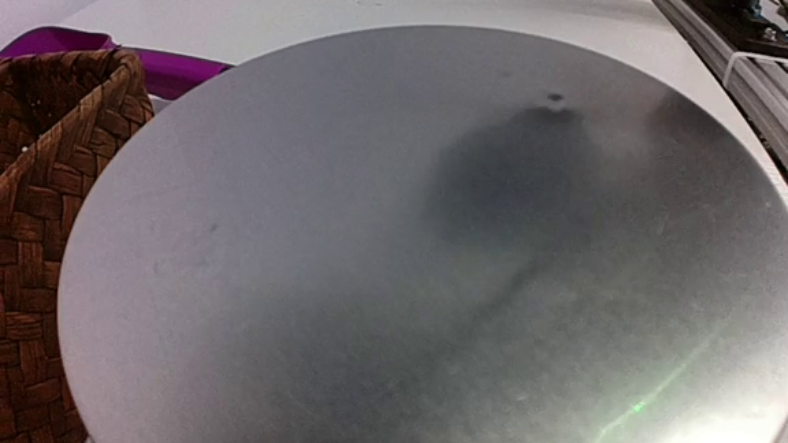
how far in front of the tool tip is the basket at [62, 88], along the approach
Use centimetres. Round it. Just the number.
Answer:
8
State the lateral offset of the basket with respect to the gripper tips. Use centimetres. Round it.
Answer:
15 left
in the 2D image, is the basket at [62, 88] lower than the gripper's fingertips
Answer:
no
